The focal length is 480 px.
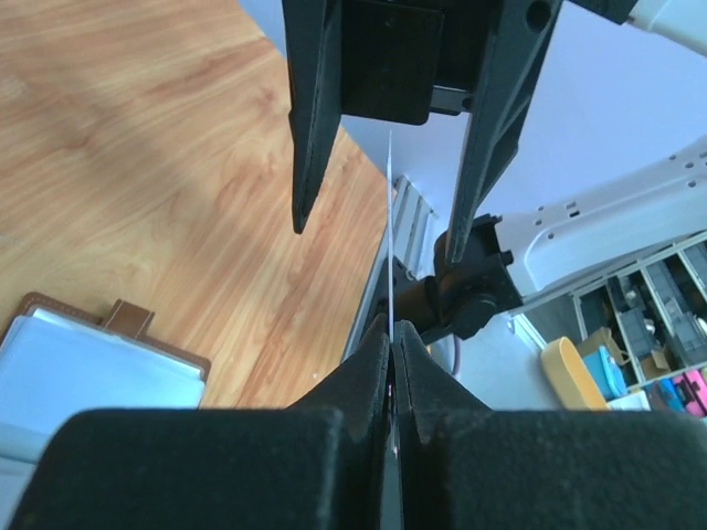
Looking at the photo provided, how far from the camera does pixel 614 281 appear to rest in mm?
4757

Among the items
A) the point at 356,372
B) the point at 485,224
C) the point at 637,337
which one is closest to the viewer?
the point at 356,372

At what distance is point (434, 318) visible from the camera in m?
0.438

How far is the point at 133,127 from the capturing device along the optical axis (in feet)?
1.206

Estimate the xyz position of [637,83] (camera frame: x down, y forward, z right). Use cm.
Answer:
(-23.6, 58.4, 36.8)

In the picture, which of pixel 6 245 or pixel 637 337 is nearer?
pixel 6 245

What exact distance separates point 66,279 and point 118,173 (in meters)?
0.093

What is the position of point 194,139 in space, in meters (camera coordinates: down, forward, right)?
(-0.105, 0.414, -0.131)

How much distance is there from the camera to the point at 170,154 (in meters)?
0.383

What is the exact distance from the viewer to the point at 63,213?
0.295 metres

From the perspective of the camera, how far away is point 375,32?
0.186 metres

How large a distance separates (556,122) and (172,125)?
49.8 cm

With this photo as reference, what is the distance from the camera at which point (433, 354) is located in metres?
0.537

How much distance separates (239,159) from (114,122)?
0.112 m

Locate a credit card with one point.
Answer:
(390, 222)

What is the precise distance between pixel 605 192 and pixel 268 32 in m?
0.477

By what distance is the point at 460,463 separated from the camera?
0.106 ft

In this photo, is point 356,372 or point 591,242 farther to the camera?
point 591,242
